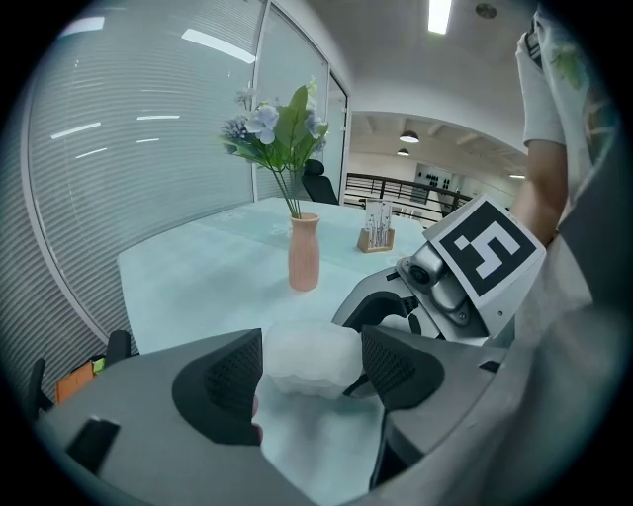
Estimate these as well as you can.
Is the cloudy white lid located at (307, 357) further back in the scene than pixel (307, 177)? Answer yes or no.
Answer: No
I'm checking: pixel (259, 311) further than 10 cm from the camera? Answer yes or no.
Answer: Yes
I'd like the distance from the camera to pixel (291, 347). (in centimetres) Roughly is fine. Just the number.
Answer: 10
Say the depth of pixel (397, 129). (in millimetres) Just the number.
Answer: 3023
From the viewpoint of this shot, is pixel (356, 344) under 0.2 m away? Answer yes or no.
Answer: Yes
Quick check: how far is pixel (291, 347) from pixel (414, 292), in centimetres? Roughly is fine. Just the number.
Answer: 11
